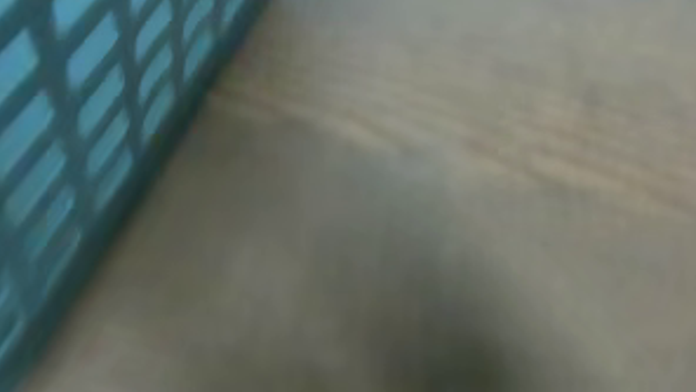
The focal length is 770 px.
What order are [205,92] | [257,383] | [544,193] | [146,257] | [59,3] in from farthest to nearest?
[205,92], [544,193], [146,257], [257,383], [59,3]

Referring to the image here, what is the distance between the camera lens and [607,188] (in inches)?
15.01

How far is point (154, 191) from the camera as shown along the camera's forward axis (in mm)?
371

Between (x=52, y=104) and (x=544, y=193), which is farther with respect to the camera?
(x=544, y=193)

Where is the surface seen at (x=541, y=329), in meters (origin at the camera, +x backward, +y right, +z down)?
(-0.333, 0.087, 0.060)

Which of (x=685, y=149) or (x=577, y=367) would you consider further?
(x=685, y=149)

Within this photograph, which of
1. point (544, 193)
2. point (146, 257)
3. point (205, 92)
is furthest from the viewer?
point (205, 92)

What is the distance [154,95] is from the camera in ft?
1.060

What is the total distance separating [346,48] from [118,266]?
169 mm

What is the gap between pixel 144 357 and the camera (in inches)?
12.74

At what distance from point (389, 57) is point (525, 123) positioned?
84mm

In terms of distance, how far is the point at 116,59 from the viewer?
0.899ft

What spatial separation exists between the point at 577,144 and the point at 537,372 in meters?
0.136

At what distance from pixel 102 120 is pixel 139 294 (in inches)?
3.44

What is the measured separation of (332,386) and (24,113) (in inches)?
6.09

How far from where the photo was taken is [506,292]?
0.344 meters

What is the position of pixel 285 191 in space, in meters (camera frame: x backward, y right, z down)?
(-0.373, -0.027, -0.002)

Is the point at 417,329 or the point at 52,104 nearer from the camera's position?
the point at 52,104

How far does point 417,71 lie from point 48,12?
9.11 inches

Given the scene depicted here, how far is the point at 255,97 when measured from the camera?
40.6 cm

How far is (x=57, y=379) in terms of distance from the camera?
318mm

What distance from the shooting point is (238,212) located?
36.5 cm

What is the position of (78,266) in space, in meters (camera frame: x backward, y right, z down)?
(-0.322, -0.102, 0.028)
